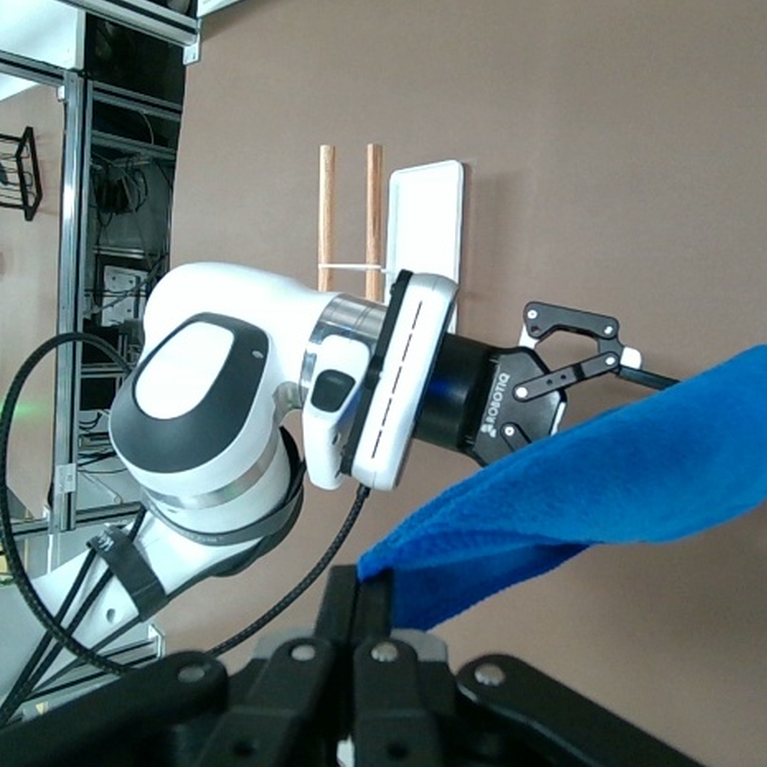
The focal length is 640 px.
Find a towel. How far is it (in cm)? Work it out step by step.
Location: (668, 465)
Opposite edges: (574, 427), (624, 542)
Apparent size = sqrt((624 - 574)^2 + (542 - 427)^2) = 125 px
Actual size: about 3.6 cm
Distance = focal length * actual size / apparent size = 640 * 3.6 / 125 = 18.4 cm
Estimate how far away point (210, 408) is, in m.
0.356
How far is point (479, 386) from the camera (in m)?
0.390
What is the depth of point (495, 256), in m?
0.677
